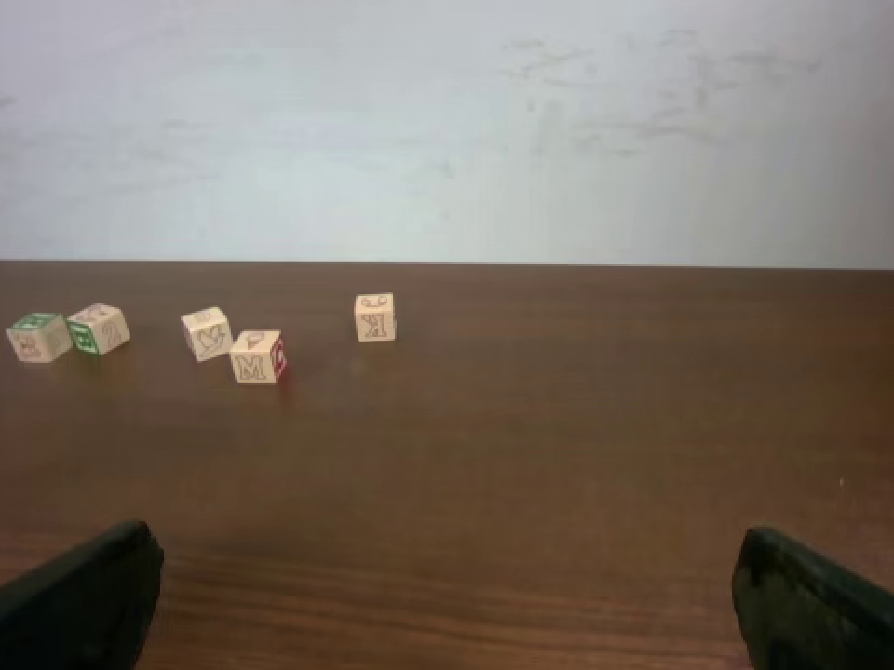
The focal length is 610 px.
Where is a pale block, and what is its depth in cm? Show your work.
Location: (207, 324)
Edges: (200, 310), (216, 356)
Apparent span = √((216 − 200)² + (356 − 310)²) = 49 px
Real span ≈ 3.8 cm
Depth = focal length × real span / apparent span = 610 × 3.8 / 49 = 47.3 cm
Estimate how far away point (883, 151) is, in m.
0.530
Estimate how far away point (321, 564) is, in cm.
30.3
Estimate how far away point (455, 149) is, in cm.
57.6
